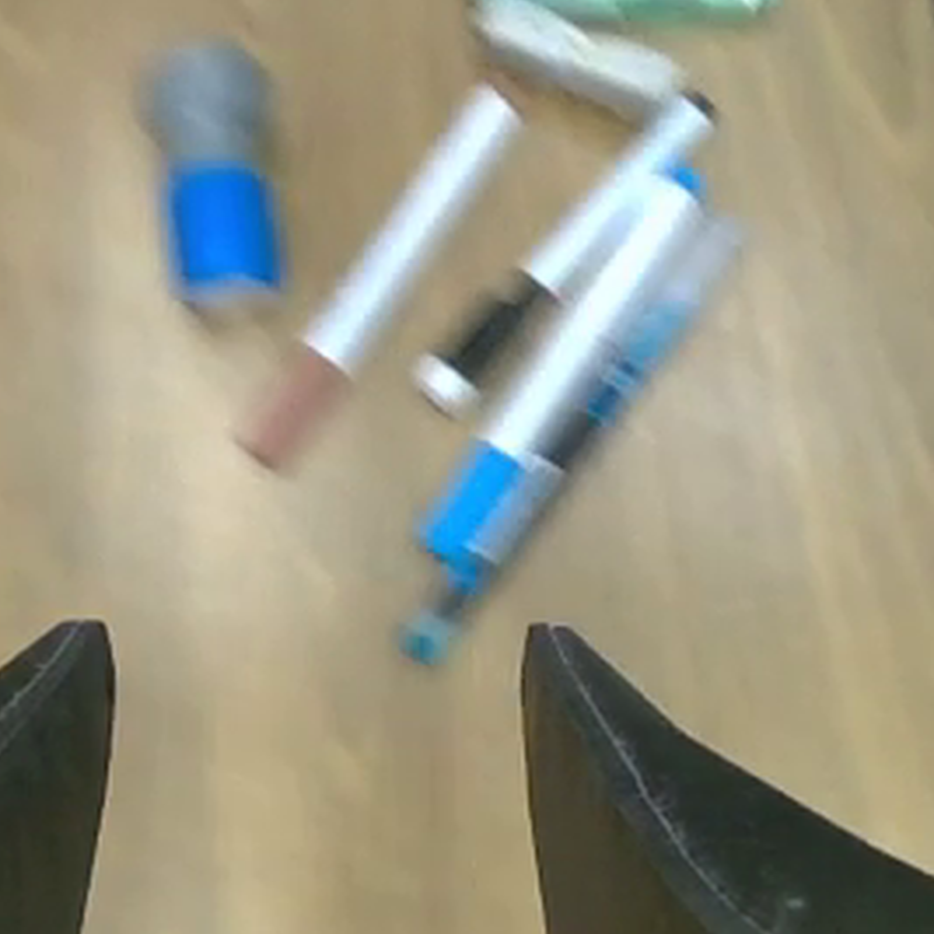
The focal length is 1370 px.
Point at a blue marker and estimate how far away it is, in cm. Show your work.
Position in the image: (477, 557)
Edge pixels: (403, 652), (733, 221)
Size in pixels = √((733 - 403)² + (652 - 221)²) = 543 px
True size ≈ 14.3 cm
Distance = focal length · true size / size in pixels = 1370 · 14.3 / 543 = 36.1 cm
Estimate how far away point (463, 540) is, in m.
0.344
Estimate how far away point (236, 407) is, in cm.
36.4
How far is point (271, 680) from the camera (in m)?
0.347
